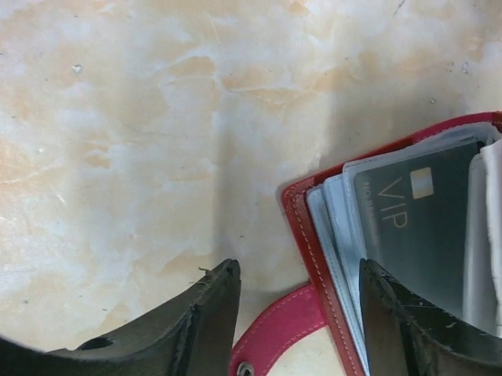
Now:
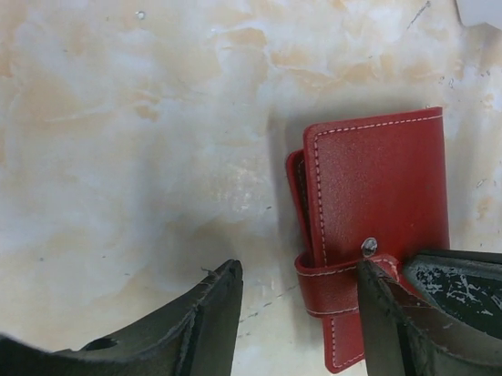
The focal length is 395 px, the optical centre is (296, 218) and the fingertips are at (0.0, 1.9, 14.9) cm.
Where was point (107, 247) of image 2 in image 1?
[82, 287]
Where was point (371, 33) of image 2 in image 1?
[344, 31]
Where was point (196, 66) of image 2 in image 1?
[140, 107]
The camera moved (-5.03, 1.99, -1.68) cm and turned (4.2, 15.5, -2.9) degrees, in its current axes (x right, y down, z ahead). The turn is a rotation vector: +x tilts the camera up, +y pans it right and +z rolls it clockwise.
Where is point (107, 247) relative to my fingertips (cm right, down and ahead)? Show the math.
In image 1: (82, 287)
Lens distortion: small
Corrected for the turn = (82, 287) rotated by (-4.2, -15.5, 2.9) degrees = (-96, 320)
Parallax in x = -96 - 107 = -203 px
Pixels from centre = -96 - 296 = -392 px
Depth = (focal length * move right - pixels from centre * move ahead) / parallax = (395 * (-5.03) - (-392) * (-1.68)) / (-203) = (-1986.85 - 658.56) / (-203) = -2645.41 / (-203) = 13.0 cm
Right of the camera = (x - centre x) * depth / focal length = (107 - 296) * 13.0 / 395 = -6.2 cm
Down from the camera = (y - centre y) * depth / focal length = (247 - 218) * 13.0 / 395 = 1.0 cm
From the fingertips = (right, down, depth) - fingertips = (-6.2, 1.0, 13.0) - (0.0, 1.9, 14.9) = (-6.2, -0.9, -1.9) cm
Would the fingertips close on that exact spot? no
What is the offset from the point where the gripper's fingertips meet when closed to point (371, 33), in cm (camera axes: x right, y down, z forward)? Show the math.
In image 1: (344, 31)
Lens distortion: small
Corrected for the turn = (344, 31) rotated by (-4.2, -15.5, 2.9) degrees = (245, 65)
Parallax in x = 245 - 371 = -126 px
Pixels from centre = 245 - 296 = -51 px
Depth = (focal length * move right - pixels from centre * move ahead) / parallax = (395 * (-5.03) - (-51) * (-1.68)) / (-126) = (-1986.85 - 85.68) / (-126) = -2072.53 / (-126) = 16.4 cm
Right of the camera = (x - centre x) * depth / focal length = (371 - 296) * 16.4 / 395 = 3.1 cm
Down from the camera = (y - centre y) * depth / focal length = (33 - 218) * 16.4 / 395 = -7.7 cm
From the fingertips = (right, down, depth) - fingertips = (3.1, -7.7, 16.4) - (0.0, 1.9, 14.9) = (3.1, -9.6, 1.5) cm
Would the fingertips close on that exact spot? no
